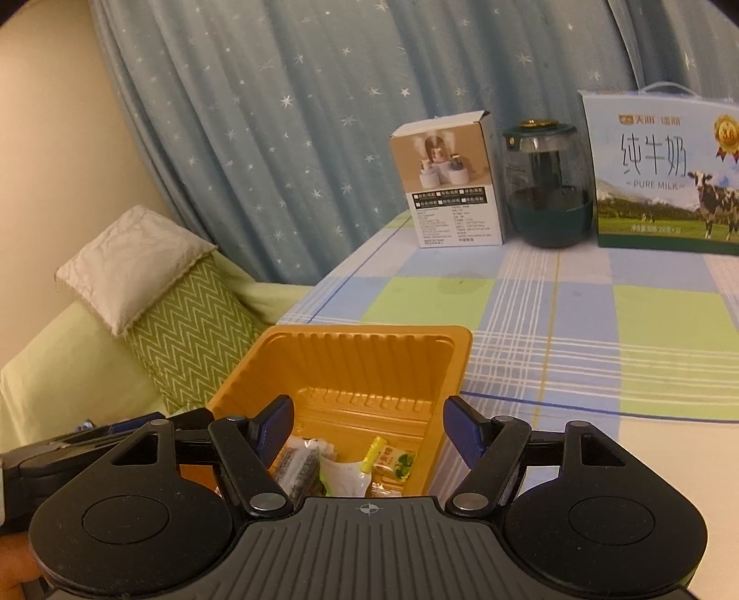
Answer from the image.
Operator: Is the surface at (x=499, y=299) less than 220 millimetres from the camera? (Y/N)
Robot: N
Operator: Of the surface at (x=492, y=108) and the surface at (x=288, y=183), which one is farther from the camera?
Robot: Seen from the camera, of the surface at (x=288, y=183) and the surface at (x=492, y=108) the further one is the surface at (x=288, y=183).
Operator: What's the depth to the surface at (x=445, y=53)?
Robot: The range from the camera to the surface at (x=445, y=53) is 475 millimetres.
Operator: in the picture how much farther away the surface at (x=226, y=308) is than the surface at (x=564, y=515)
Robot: Along the viewing axis, the surface at (x=226, y=308) lies beyond the surface at (x=564, y=515) by 962 millimetres.
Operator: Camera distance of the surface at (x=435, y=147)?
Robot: From the lens, the surface at (x=435, y=147) is about 414 millimetres away.
